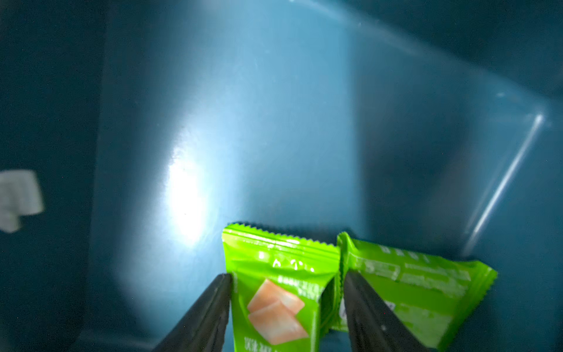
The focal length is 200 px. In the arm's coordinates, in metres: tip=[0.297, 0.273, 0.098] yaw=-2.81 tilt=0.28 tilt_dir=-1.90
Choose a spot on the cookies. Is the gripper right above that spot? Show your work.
Cookies: at (276, 292)
Going straight down, the gripper lands at: (284, 287)
Error right in the picture ≈ -0.005 m
Error up in the picture ≈ 0.003 m
Picture right, in the arm's axes = (cos(yaw), sin(yaw)) = (cos(-2.81), sin(-2.81)) = (-0.946, -0.326)
Picture up, in the arm's axes = (-sin(yaw), cos(yaw)) = (0.326, -0.946)
Move = error right · picture right + error up · picture up = -0.005 · (-0.946, -0.326) + 0.003 · (0.326, -0.946) = (0.006, -0.001) m
Target = tip + move = (0.297, 0.273) + (0.006, -0.001) = (0.303, 0.272) m
Length of the move = √(0.006² + (-0.001)²) = 0.006 m
Lined up (within 0.02 m)? 0.006 < 0.02, so yes
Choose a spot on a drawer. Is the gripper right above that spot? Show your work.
Drawer: at (259, 122)
Going straight down, the gripper lands at: (284, 287)
Error right in the picture ≈ -0.010 m
Error up in the picture ≈ 0.072 m
Picture right, in the arm's axes = (cos(yaw), sin(yaw)) = (cos(-2.81), sin(-2.81)) = (-0.946, -0.326)
Picture up, in the arm's axes = (-sin(yaw), cos(yaw)) = (0.326, -0.946)
Move = error right · picture right + error up · picture up = -0.010 · (-0.946, -0.326) + 0.072 · (0.326, -0.946) = (0.033, -0.065) m
Target = tip + move = (0.297, 0.273) + (0.033, -0.065) = (0.330, 0.208) m
Length of the move = √(0.033² + (-0.065)²) = 0.073 m
Lined up (within 0.02 m)? 0.073 ≥ 0.02, so no
